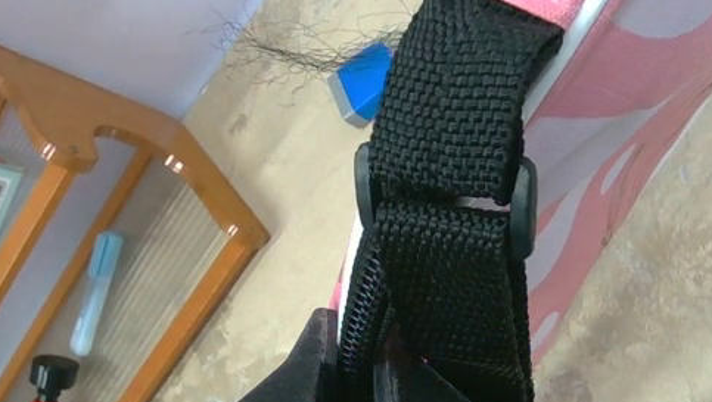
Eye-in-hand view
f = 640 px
the surface at [639, 373] distance from lens ... 0.323 m
the surface at [434, 248] z distance from camera ... 0.093 m
the surface at [404, 348] depth (from camera) ... 0.113 m
